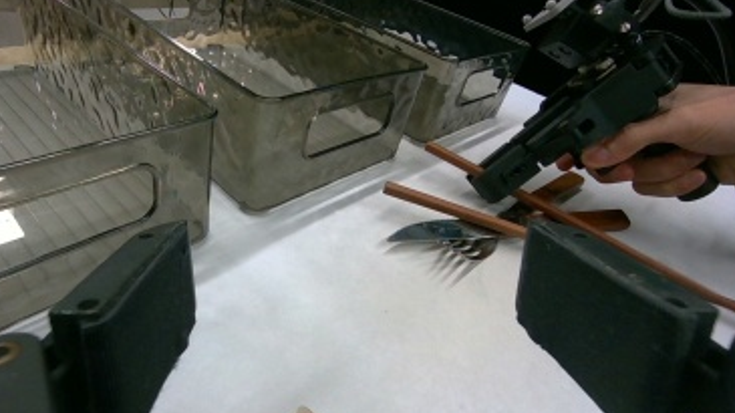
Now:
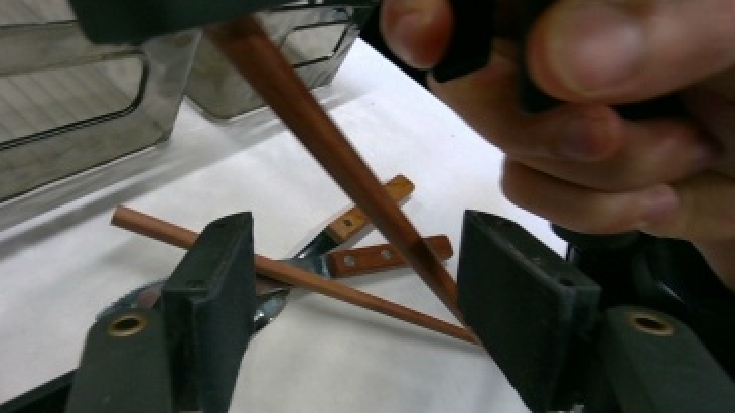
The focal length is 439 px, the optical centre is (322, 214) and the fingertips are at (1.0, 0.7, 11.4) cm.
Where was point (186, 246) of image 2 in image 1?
[434, 207]
